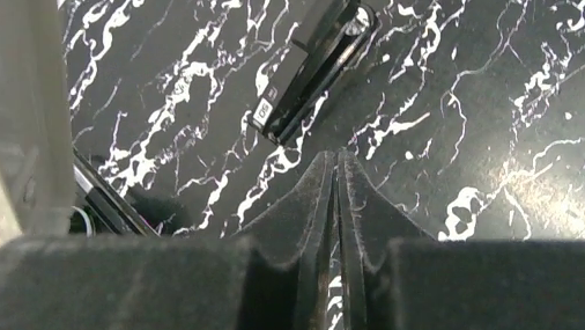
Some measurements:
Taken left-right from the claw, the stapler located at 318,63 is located 0.7 in to the left.
